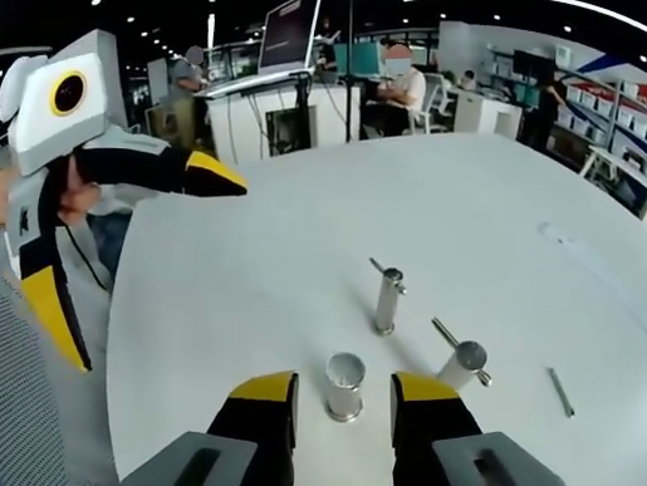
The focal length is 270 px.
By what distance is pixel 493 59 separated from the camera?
9.966 ft

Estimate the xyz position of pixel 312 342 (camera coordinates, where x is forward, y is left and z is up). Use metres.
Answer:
(0.201, 0.009, -0.079)

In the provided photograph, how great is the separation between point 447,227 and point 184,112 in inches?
139.62

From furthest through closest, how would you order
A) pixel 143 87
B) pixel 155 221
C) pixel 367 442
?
pixel 143 87
pixel 155 221
pixel 367 442

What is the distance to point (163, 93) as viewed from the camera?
322.2 cm

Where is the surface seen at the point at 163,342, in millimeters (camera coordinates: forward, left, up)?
(197, 145, -88)

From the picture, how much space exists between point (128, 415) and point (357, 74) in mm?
1974

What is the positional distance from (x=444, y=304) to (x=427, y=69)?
517.6 centimetres

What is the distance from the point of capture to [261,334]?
207mm

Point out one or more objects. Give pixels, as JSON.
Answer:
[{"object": "loose cotter pin", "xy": [559, 392]}]

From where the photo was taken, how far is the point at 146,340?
19.7cm

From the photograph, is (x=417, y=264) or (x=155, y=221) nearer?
(x=417, y=264)

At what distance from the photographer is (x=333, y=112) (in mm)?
1950

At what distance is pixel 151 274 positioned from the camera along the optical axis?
10.54 inches

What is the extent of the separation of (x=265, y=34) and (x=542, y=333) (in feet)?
3.361

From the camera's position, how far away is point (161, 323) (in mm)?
213

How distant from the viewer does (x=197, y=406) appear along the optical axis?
15.4 centimetres

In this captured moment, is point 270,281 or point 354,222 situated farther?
point 354,222
